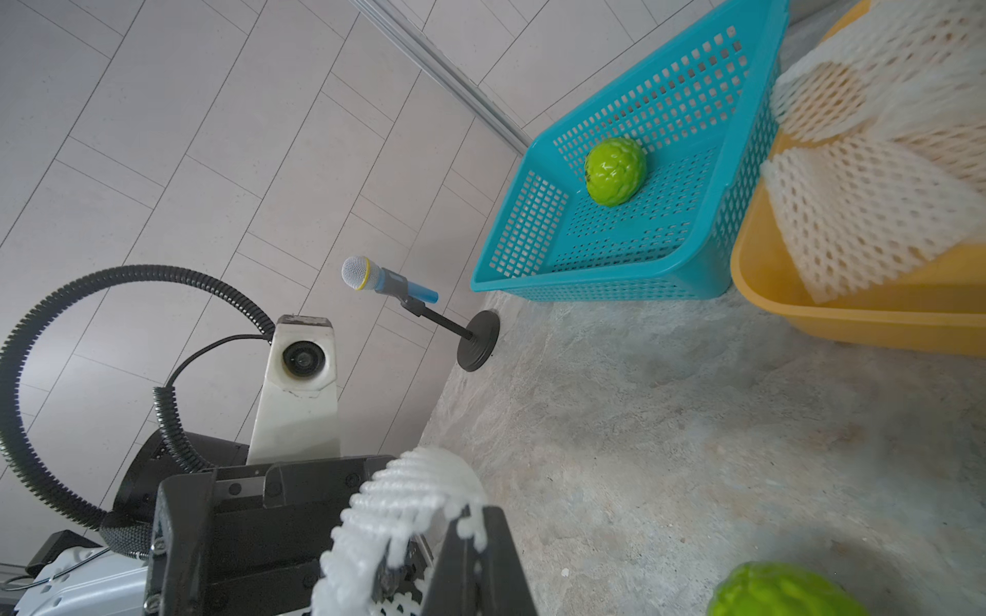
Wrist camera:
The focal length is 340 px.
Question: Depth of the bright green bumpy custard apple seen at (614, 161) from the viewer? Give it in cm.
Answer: 42.6

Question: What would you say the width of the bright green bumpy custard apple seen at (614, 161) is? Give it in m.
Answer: 0.074

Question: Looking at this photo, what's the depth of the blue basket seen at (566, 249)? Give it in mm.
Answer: 545

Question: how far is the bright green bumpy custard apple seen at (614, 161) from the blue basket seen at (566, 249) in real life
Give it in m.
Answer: 0.144

